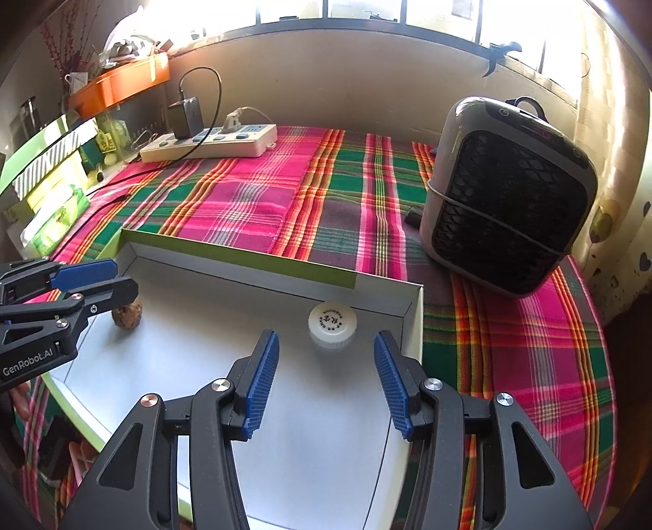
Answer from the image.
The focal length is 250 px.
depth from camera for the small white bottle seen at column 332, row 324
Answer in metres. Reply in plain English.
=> Relative to the camera, the small white bottle seen at column 332, row 324 sits at a depth of 0.134 metres.
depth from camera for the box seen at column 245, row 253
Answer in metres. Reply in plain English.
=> Relative to the camera, the box seen at column 245, row 253 sits at a depth of 0.147 metres.
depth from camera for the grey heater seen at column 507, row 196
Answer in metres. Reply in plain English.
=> Relative to the camera, the grey heater seen at column 507, row 196 sits at a depth of 0.117 metres.
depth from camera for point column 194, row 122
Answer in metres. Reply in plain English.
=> Relative to the camera, point column 194, row 122 sits at a depth of 0.316 metres.
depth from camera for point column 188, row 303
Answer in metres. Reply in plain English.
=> Relative to the camera, point column 188, row 303 sits at a depth of 0.161 metres.
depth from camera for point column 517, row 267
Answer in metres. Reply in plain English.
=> Relative to the camera, point column 517, row 267 sits at a depth of 0.138 metres.
